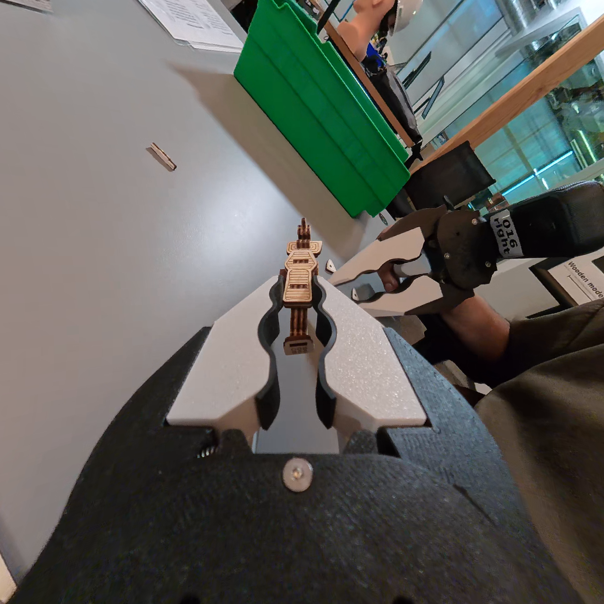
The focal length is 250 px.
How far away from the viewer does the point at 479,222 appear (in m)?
0.229

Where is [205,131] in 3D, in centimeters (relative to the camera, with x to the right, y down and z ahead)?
(-9.3, -16.6, 24.5)

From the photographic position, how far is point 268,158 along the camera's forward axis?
31.2 centimetres

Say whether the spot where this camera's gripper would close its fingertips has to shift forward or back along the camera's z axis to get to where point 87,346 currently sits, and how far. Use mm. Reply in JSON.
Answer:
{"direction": "back", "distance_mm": 43}

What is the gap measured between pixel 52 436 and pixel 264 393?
0.085m

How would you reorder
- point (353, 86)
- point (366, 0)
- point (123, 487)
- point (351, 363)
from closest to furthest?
point (123, 487) < point (351, 363) < point (353, 86) < point (366, 0)

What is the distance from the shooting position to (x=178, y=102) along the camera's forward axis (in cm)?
23.7

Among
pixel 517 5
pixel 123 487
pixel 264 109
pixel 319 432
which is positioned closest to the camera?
pixel 123 487

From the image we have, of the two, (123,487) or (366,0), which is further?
(366,0)

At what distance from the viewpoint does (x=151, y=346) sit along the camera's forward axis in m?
0.127

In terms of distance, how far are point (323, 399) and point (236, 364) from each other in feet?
0.094

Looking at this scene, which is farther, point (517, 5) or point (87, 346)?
point (517, 5)

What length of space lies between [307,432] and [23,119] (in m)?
0.240

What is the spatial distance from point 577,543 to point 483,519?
23.7cm

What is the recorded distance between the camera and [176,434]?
6.1 cm

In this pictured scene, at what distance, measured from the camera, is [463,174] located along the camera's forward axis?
6.623 ft

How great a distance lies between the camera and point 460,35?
14.971ft

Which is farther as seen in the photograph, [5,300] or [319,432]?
[319,432]

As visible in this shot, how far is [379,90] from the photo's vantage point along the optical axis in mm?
1344

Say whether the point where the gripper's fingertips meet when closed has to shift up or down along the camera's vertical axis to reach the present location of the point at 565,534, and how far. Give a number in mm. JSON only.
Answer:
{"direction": "down", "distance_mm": 178}

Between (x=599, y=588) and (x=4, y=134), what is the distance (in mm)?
416

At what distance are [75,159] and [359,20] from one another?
1.724m

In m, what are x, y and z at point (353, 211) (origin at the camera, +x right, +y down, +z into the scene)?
(0.083, -0.145, 0.408)

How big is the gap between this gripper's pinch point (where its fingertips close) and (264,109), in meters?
0.341

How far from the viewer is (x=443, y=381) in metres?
0.075

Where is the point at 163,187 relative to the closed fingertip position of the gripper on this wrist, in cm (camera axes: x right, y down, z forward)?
(-9.7, -6.6, 2.5)

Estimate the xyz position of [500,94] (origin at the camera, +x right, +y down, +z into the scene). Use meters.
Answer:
(3.310, -3.446, 4.216)
